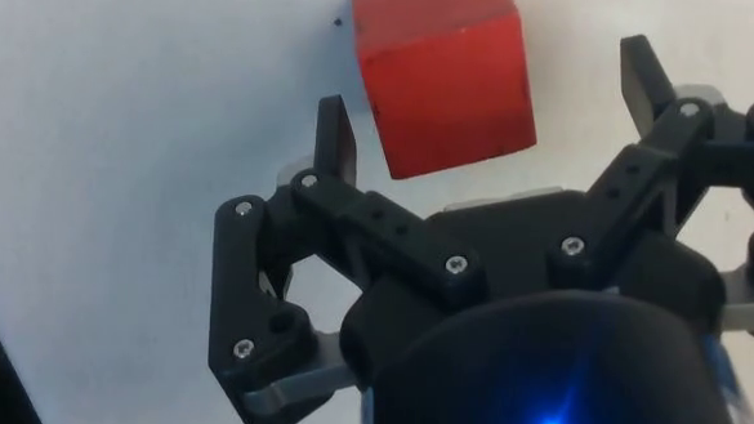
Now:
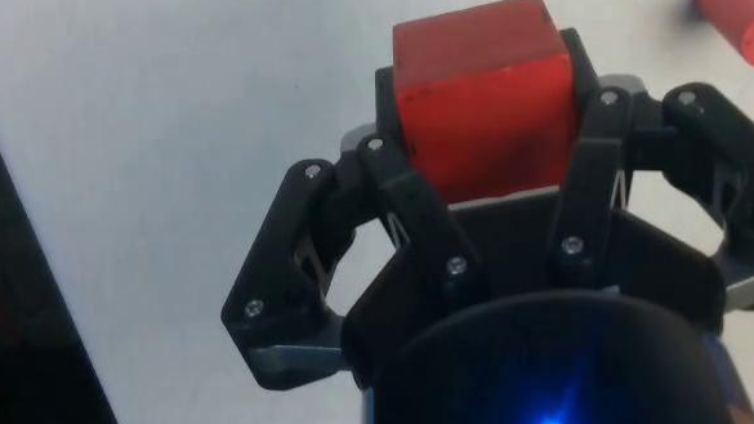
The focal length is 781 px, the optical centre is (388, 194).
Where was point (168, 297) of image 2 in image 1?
out of view
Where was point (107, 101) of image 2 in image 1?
[116, 231]
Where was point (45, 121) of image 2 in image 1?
[34, 255]
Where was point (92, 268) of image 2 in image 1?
[88, 414]
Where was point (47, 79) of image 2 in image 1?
[37, 206]
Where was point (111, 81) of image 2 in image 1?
[122, 209]
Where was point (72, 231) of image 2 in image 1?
[65, 375]
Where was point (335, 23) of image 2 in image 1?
hidden
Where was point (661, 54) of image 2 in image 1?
out of view
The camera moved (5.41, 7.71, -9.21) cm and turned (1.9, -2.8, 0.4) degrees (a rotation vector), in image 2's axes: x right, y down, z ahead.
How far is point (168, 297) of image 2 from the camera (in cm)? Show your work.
In image 1: out of view, so can't triangulate
Depth ≈ 50.1 cm
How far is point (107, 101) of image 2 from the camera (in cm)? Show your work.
In image 1: (116, 231)
Lens distortion: small
Corrected for the turn = (116, 231) rotated by (-1.9, 2.8, -0.4) degrees = (158, 258)
Parallax in y = 258 − 101 = 157 px
Pixels from centre = 258 − 194 = 64 px
Depth = (focal length × move down − pixels from centre × move ahead) / parallax = (781 × 7.71 − 64 × (-9.21)) / 157 = (6021.51 − (-589.44)) / 157 = 6610.95 / 157 = 42.1 cm
